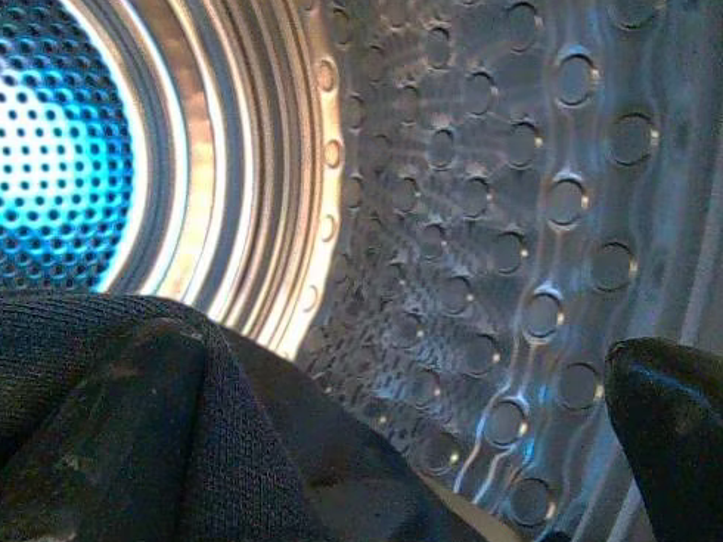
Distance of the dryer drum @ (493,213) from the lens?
Approx. 13.9 in.
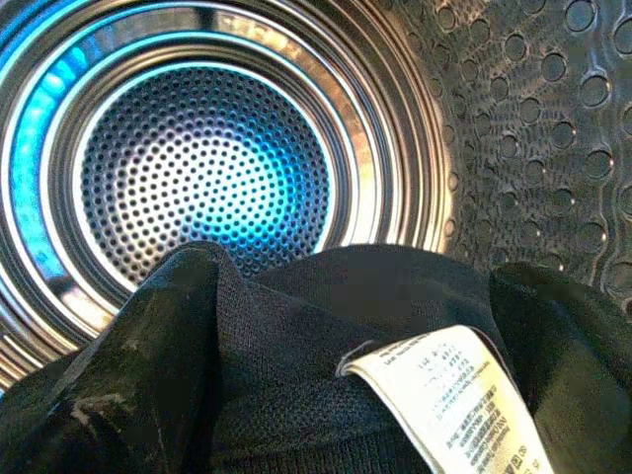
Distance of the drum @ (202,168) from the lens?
Approx. 19.9 in.
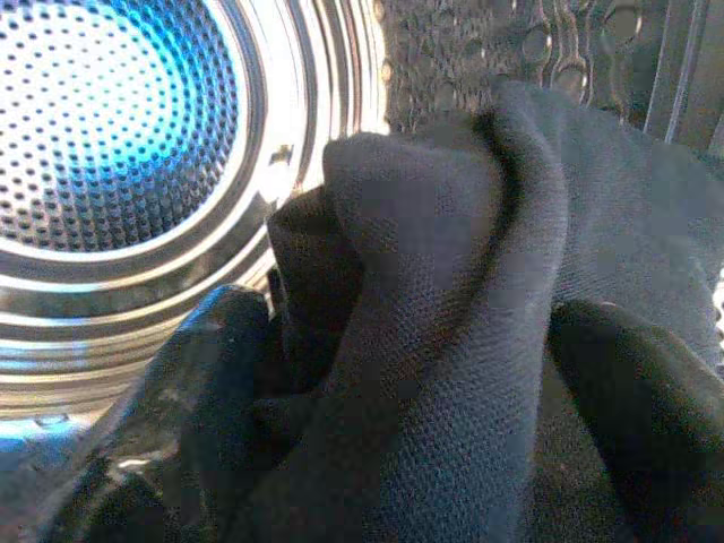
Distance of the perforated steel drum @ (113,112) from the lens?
Approx. 17.2 in.
